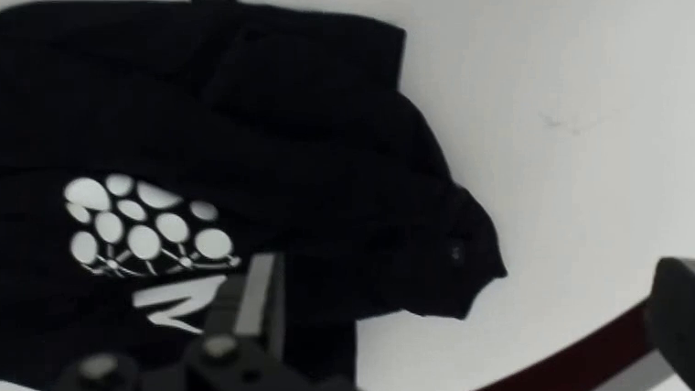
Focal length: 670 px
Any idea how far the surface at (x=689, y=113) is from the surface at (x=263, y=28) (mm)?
237 millimeters.
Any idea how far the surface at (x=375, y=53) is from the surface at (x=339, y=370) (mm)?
197 millimeters.
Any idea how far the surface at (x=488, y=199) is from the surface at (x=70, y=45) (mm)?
256 millimeters.
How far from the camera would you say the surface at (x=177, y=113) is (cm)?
36.5 centimeters.
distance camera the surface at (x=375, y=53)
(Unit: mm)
358 millimeters.
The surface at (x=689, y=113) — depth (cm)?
37.3 centimeters.
